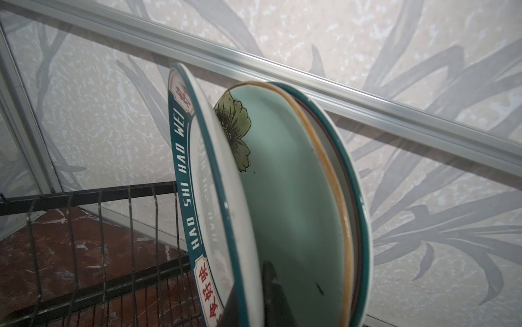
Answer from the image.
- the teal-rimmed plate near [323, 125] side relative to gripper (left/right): Right
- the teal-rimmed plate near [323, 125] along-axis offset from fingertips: 1.1 inches
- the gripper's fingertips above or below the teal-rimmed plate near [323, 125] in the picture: Below
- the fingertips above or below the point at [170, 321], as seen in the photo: Above
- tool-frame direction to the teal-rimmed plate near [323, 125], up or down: Up
